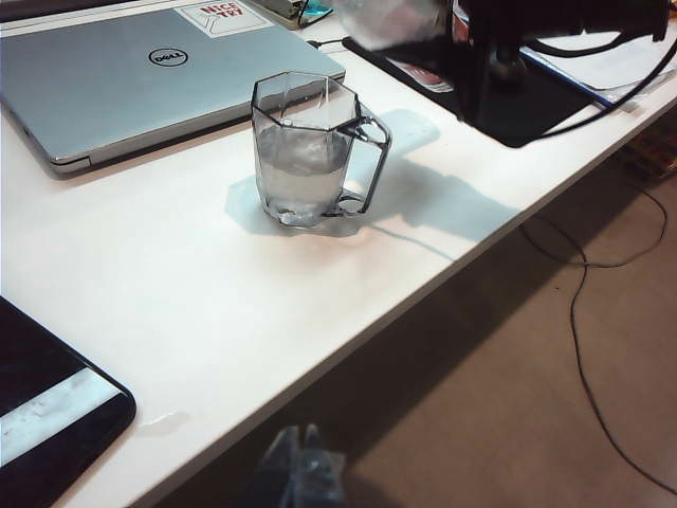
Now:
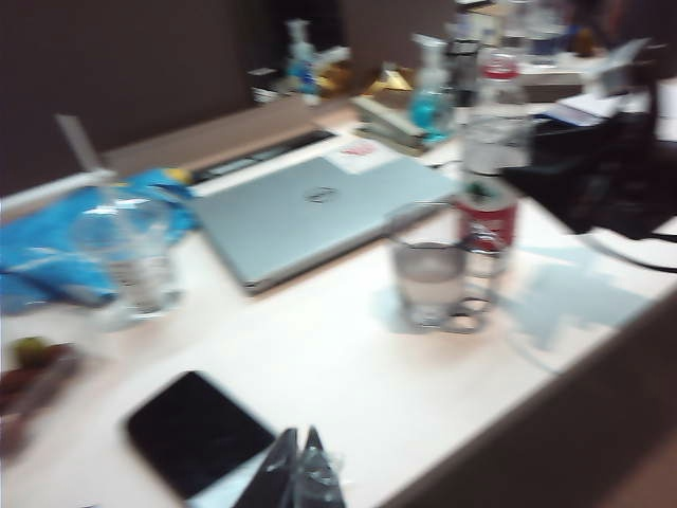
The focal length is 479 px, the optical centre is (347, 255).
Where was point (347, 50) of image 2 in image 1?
out of view
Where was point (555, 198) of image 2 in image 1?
[457, 80]
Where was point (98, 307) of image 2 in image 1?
out of view
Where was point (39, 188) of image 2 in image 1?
out of view
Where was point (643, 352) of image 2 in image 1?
[486, 266]
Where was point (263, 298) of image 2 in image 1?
[79, 184]
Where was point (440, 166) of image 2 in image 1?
[321, 44]
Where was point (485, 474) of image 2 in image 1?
[338, 377]
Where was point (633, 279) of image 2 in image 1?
[510, 189]
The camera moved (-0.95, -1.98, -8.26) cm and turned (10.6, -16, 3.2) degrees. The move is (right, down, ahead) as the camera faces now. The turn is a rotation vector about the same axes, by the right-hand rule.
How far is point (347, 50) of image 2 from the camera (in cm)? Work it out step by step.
Same point in image 1: out of view, so can't triangulate
Estimated depth ≈ 93.5 cm
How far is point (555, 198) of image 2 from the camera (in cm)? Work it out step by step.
Same point in image 1: (457, 80)
Lens distortion: small
Corrected for the turn = (457, 80) rotated by (-10.6, 16, -3.2) degrees = (593, 153)
Parallax in y = 153 - 198 = -45 px
Pixels from centre = 153 - 255 = -102 px
Depth = (focal length * move down - pixels from centre * move ahead) / parallax = (479 * (-1.98) - (-102) * (-8.26)) / (-45) = (-948.42 - 842.52) / (-45) = -1790.94 / (-45) = 39.8 cm
